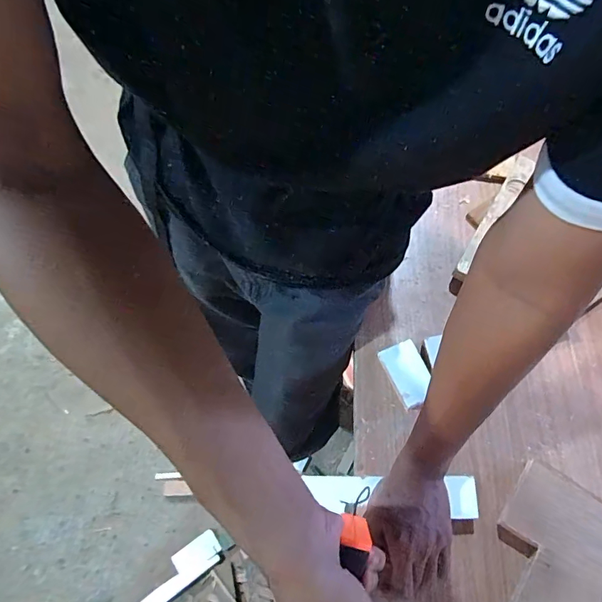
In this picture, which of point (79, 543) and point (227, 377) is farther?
point (79, 543)

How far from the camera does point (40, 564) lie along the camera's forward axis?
106.7 cm

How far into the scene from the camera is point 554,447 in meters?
0.489

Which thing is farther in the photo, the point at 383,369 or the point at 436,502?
the point at 383,369

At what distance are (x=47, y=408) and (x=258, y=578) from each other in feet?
2.565

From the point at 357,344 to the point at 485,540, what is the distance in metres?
0.275

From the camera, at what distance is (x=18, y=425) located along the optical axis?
1.277 m

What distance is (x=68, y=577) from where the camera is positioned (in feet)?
3.450

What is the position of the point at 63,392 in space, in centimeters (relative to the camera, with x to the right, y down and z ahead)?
(-69.3, 28.3, 132.0)

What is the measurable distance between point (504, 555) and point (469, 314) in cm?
31.4

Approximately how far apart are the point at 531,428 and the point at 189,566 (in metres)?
0.926

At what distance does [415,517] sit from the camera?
40.4 cm

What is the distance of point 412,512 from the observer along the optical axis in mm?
406

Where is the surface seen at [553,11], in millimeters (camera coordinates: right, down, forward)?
(93, -103, 165)

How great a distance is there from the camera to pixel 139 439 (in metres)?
1.242

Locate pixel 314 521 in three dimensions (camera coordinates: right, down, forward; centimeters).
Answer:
(0.9, 13.7, 25.2)

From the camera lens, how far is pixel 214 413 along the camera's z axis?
243 millimetres

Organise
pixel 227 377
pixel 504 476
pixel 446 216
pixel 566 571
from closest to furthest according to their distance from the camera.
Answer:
pixel 227 377
pixel 566 571
pixel 504 476
pixel 446 216

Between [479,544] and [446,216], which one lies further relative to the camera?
[446,216]

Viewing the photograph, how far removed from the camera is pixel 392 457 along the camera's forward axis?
49.3 centimetres

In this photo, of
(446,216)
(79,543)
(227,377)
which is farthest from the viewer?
(79,543)

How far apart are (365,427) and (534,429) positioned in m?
0.210

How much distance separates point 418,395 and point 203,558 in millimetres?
857
